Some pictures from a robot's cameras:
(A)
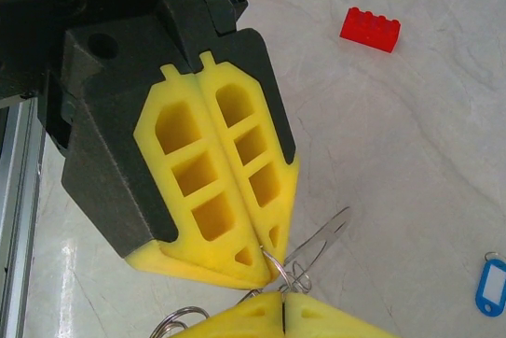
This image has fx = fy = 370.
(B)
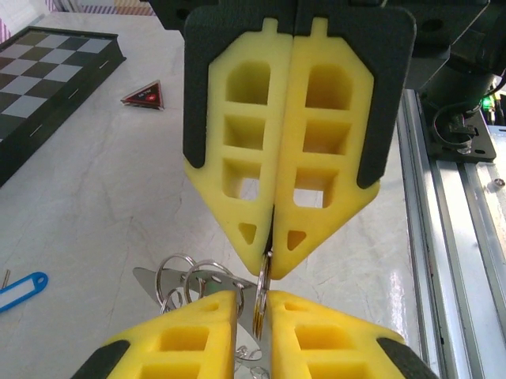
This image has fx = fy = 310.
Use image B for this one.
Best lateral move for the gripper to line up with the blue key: left.
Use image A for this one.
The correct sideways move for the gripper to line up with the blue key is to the right.
